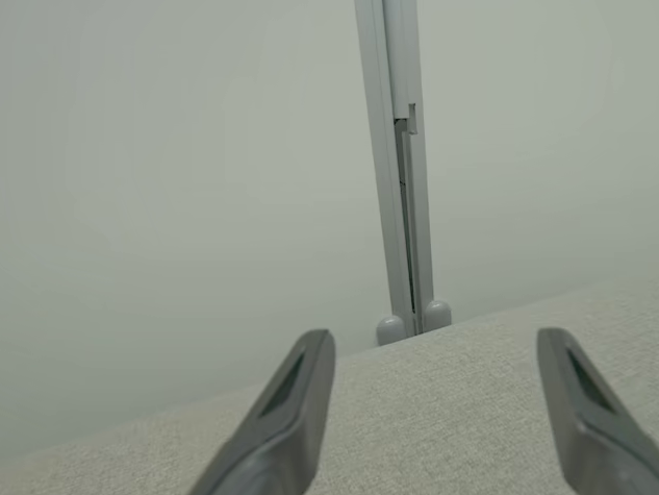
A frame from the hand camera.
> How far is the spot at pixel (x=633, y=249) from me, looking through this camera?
75.9 cm
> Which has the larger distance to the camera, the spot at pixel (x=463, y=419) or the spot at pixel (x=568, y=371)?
the spot at pixel (x=463, y=419)
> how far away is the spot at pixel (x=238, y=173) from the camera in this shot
59.0 cm
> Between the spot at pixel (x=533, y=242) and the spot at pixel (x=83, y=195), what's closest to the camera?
the spot at pixel (x=83, y=195)
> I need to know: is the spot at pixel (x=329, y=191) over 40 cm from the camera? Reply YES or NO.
YES
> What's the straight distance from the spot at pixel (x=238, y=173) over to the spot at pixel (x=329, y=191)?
9.9 cm
